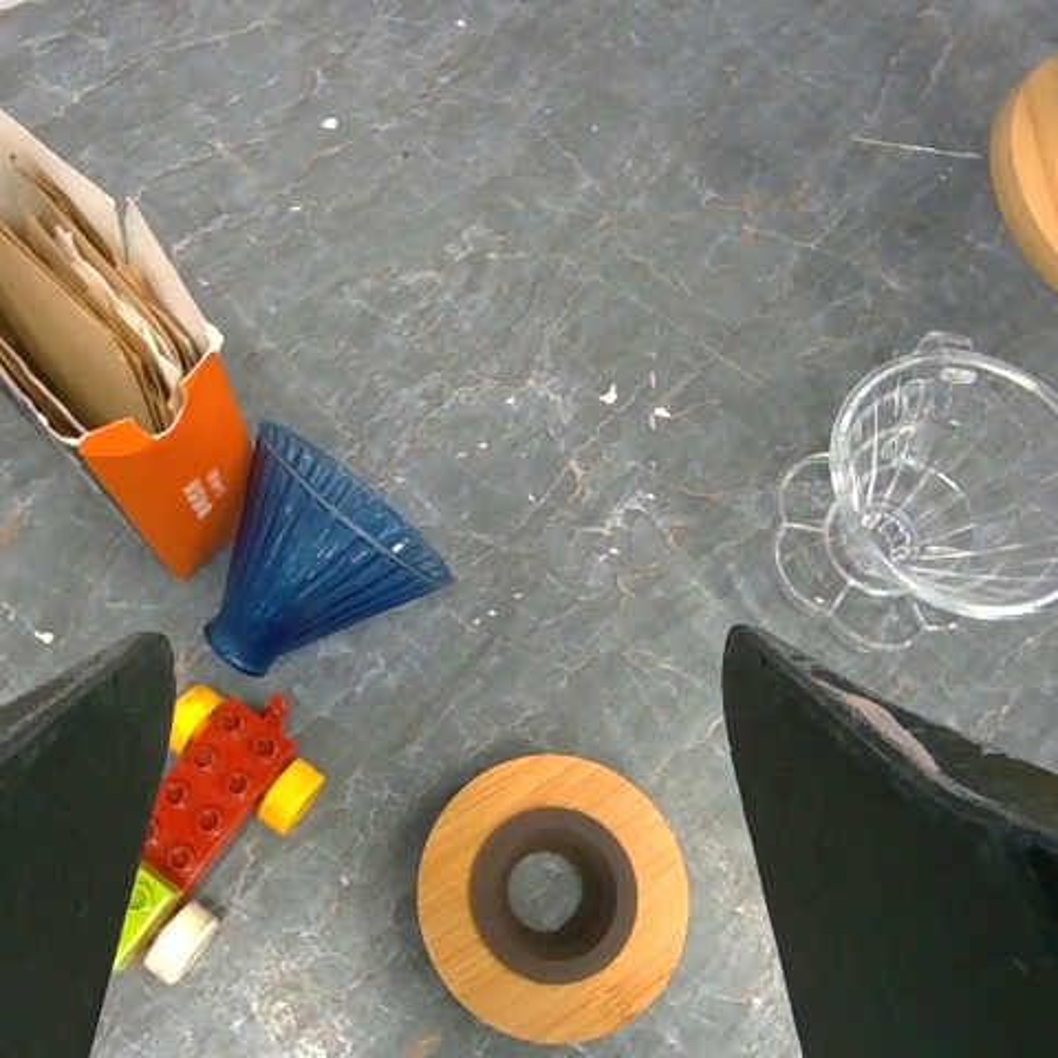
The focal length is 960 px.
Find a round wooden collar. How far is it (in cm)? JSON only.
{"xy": [554, 986], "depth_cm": 33.7}
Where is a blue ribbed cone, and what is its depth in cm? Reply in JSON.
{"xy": [333, 560], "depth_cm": 34.0}
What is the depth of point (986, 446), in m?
0.445
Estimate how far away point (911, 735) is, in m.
0.099
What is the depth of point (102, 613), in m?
0.395
